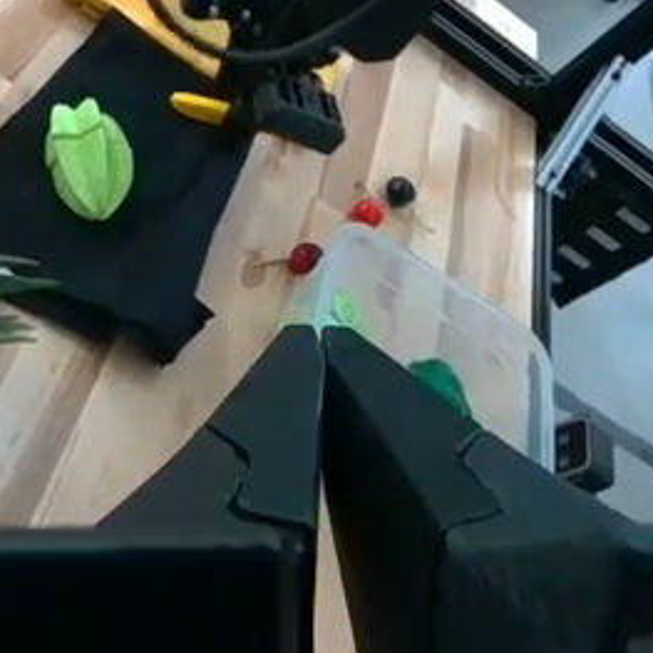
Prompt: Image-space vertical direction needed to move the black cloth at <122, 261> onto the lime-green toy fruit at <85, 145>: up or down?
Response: up

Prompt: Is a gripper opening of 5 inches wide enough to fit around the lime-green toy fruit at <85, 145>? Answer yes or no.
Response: yes

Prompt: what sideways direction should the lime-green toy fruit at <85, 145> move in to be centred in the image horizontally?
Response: right

